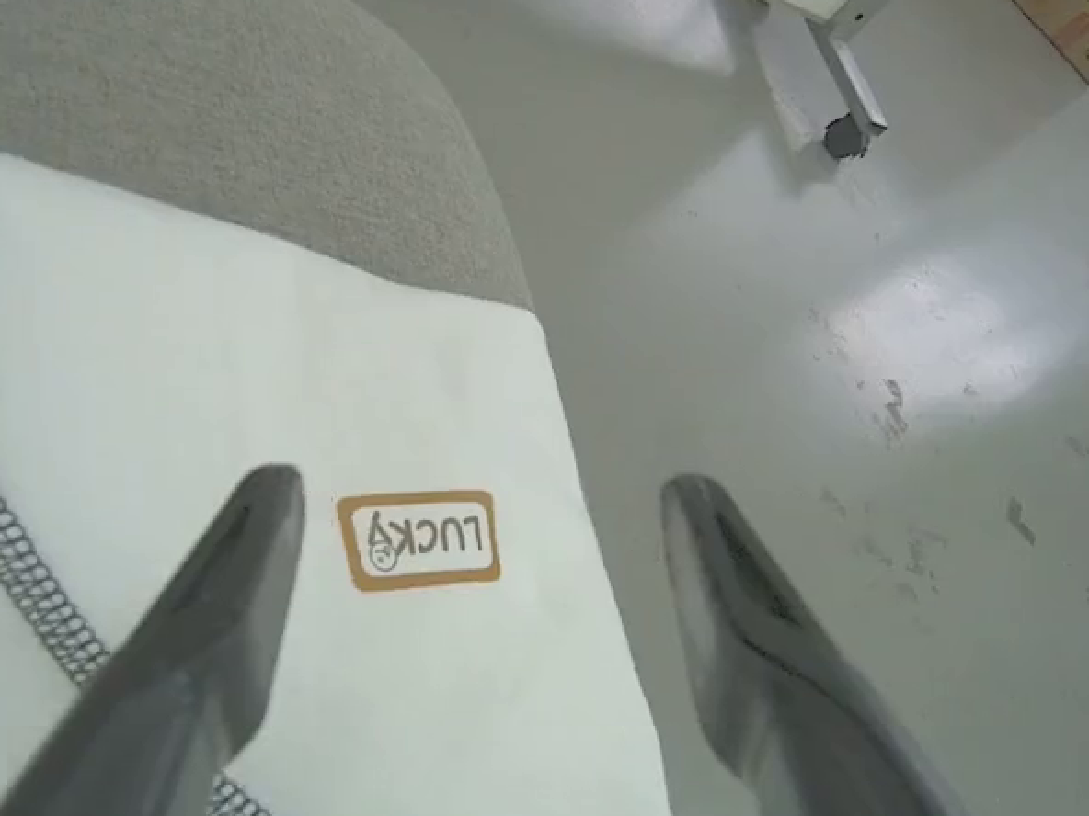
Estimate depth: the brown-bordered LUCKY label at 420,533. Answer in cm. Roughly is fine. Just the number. 20
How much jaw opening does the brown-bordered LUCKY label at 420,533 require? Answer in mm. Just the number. 20
